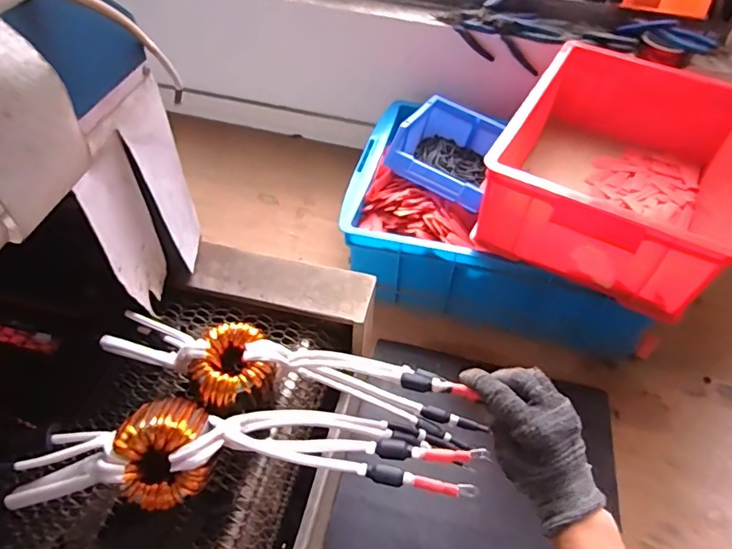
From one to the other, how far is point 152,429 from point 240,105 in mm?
906

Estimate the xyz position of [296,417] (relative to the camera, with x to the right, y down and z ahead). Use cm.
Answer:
(-6.3, 13.0, 45.2)

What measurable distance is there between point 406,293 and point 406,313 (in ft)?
0.157

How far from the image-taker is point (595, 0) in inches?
35.39

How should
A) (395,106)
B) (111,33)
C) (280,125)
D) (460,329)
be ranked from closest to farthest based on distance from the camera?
1. (111,33)
2. (460,329)
3. (395,106)
4. (280,125)

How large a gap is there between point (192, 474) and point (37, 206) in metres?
0.232

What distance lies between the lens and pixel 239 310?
57.5cm

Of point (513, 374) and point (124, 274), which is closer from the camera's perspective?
point (513, 374)

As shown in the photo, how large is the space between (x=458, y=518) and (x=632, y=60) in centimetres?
77.8

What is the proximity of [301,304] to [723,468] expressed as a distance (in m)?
0.632

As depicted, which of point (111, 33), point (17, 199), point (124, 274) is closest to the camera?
point (17, 199)

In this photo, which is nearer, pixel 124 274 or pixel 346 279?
pixel 124 274

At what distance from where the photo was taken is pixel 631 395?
2.514ft

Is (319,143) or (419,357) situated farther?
(319,143)

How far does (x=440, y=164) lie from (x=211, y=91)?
1.892 feet

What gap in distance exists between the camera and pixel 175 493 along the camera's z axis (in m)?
0.402

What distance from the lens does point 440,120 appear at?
0.909 metres

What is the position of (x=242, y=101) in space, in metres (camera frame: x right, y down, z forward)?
(-0.279, -0.393, 1.129)

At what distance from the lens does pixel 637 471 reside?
0.676 meters

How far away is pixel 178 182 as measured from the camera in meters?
0.553

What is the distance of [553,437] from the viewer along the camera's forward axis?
1.233 ft

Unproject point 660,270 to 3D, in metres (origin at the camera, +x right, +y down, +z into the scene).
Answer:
(0.355, -0.005, 0.591)

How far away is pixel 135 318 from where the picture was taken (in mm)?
498
